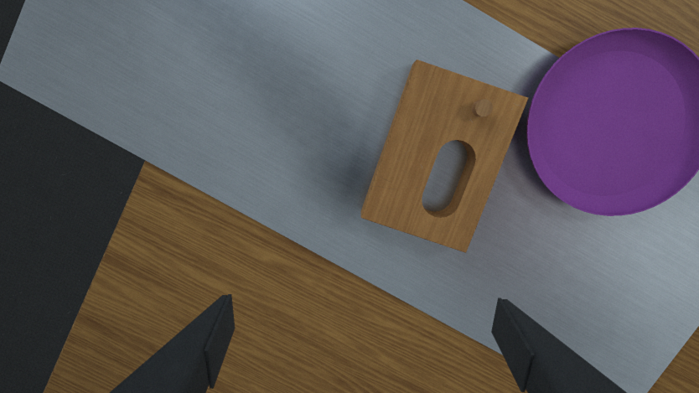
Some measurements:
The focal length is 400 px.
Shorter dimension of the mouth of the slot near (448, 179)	2.8 cm
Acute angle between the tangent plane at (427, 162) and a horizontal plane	0 degrees
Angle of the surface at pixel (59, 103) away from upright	90 degrees
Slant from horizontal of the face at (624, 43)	29 degrees
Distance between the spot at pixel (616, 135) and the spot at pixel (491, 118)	10.2 cm
